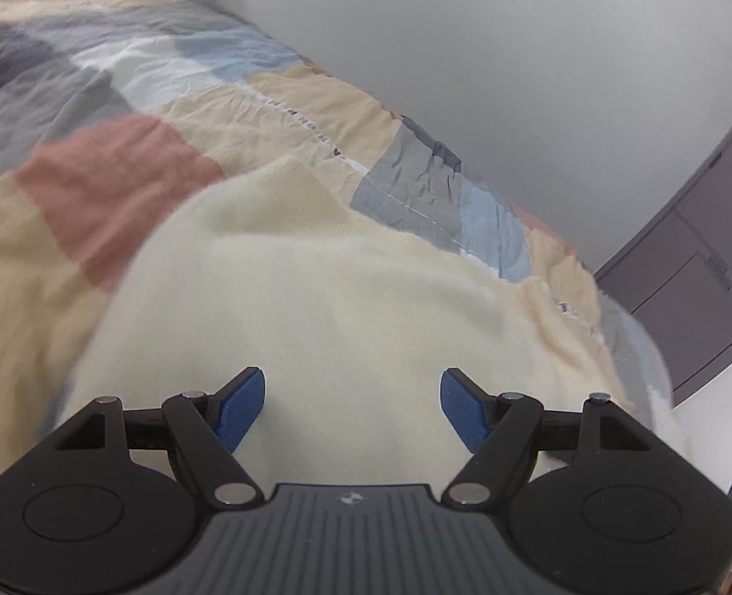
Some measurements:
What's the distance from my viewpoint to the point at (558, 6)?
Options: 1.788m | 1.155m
1.155m
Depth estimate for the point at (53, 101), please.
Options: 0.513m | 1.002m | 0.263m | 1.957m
0.263m
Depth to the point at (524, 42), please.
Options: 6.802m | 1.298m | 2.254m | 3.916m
1.298m
